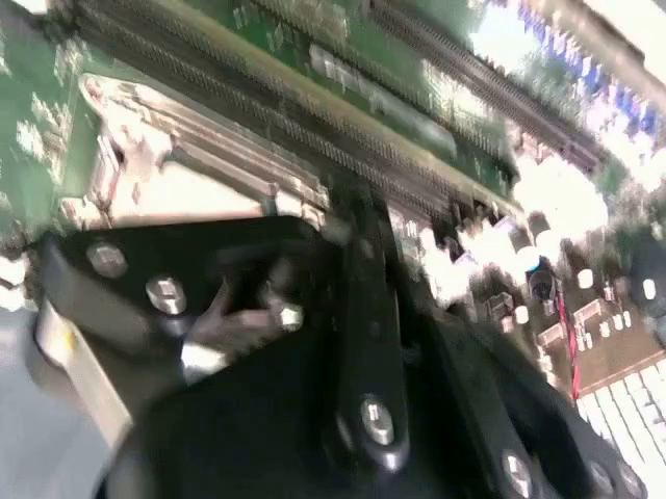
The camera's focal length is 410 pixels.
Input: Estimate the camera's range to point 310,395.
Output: 7.4 cm
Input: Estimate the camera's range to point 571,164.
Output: 13.1 cm
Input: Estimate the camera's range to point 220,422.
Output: 6.3 cm
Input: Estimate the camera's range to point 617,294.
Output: 16.3 cm
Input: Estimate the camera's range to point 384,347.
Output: 8.2 cm
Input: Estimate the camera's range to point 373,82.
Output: 12.3 cm
